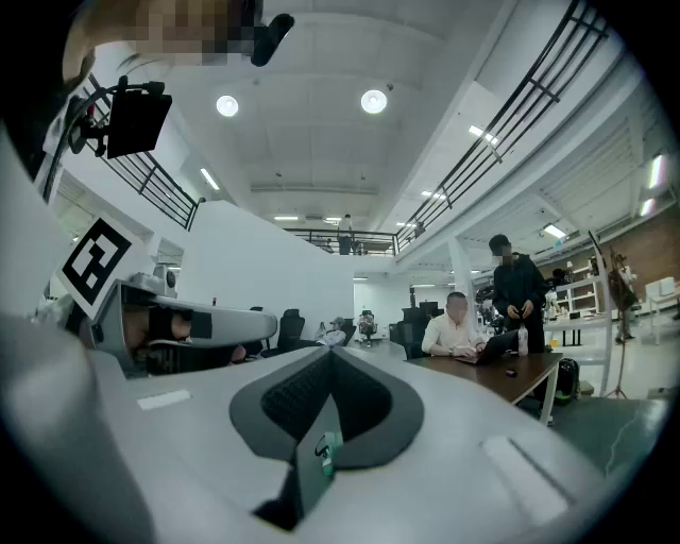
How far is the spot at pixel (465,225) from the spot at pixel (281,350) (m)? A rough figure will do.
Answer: About 3.74m, straight-line.
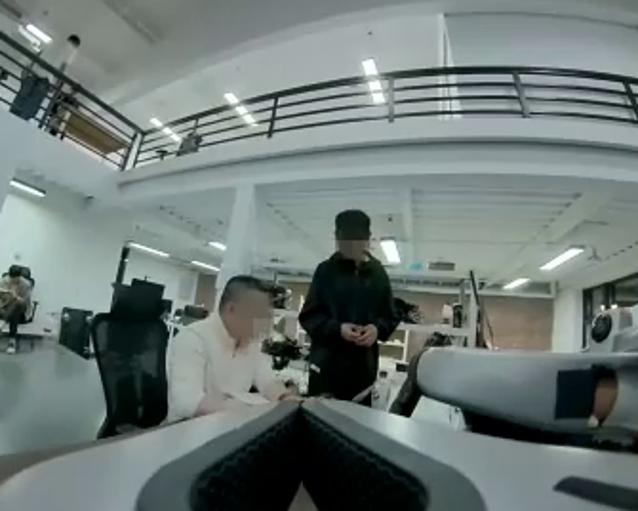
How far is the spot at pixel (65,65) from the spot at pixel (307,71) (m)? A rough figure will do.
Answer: About 4.34m, straight-line.
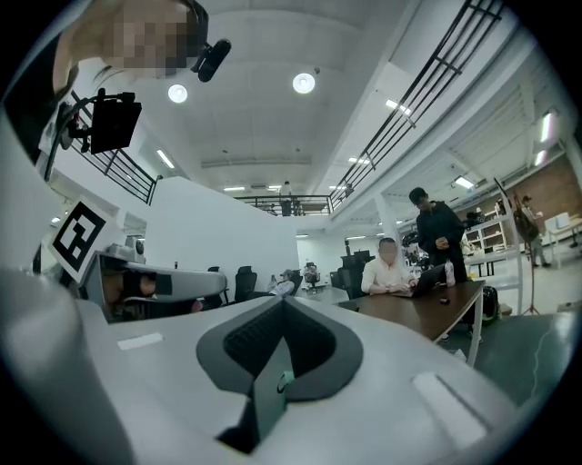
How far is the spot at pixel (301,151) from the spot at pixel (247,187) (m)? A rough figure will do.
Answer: About 3.64m, straight-line.
